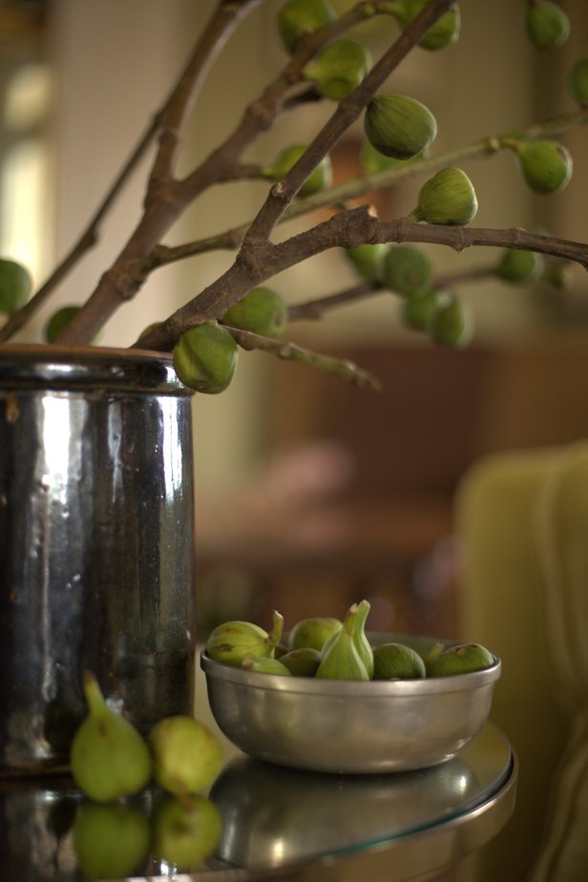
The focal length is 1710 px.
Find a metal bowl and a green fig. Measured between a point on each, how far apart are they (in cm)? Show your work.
Metal bowl: pixel (349, 715), depth ≈ 92.5 cm
Green fig: pixel (107, 750), depth ≈ 87.4 cm
Difference across the image ≈ 12.6 cm
Depth difference = 92.5 - 87.4 = 5.1 cm
Distance = √(difference across the image² + depth difference²) = √(12.6² + 5.1²) = 13.6 cm
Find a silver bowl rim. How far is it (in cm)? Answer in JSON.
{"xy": [349, 684], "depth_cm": 92.1}
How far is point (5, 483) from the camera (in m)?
0.942
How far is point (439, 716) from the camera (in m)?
0.940
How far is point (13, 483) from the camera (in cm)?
94.3
